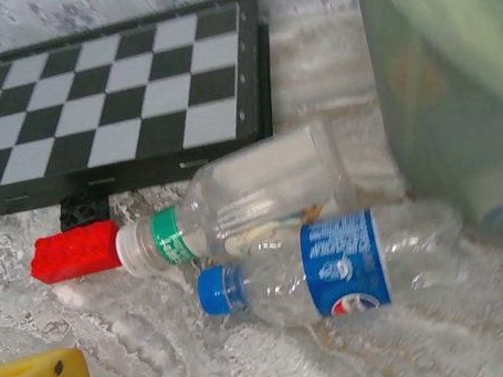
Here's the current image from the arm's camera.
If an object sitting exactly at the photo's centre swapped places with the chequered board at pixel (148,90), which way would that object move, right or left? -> left
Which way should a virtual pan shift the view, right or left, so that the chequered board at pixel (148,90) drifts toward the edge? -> right
